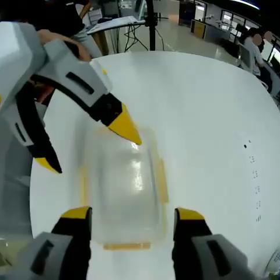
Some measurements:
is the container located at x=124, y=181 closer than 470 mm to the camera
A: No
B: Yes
B
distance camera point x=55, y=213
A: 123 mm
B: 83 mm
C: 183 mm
C
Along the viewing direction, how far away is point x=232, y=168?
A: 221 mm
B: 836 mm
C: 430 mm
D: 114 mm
A
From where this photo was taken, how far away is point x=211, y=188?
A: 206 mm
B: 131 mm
A
